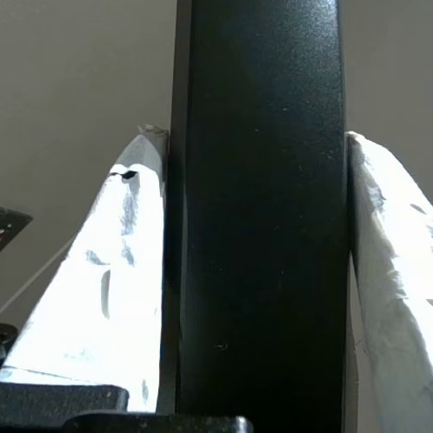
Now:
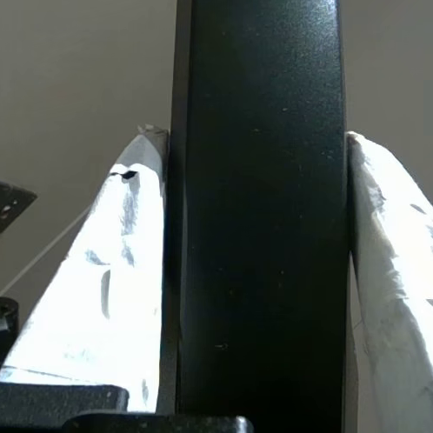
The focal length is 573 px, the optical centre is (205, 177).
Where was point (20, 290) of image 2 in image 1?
[15, 311]
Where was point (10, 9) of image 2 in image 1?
[2, 35]
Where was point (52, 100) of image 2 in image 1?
[46, 122]
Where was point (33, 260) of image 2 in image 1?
[29, 279]
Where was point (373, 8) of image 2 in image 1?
[369, 22]
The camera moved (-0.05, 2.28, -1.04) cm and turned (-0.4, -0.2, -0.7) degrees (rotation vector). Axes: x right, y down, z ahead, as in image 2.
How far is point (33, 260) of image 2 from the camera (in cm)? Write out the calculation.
Match in image 1: (29, 279)
Lens distortion: small
Without the rotation = (29, 279) rotated by (0.4, 0.2, 0.7) degrees = (30, 273)
Shift in y = 273 − 260 = 13 px
Pixels from centre = 273 − 177 = 96 px
Depth = (focal length × move down − pixels from centre × move ahead) ÷ shift = (573 × 2.28 − 96 × (-1.04)) ÷ 13 = (1306.44 − (-99.84)) ÷ 13 = 1406.28 ÷ 13 = 108.2 cm
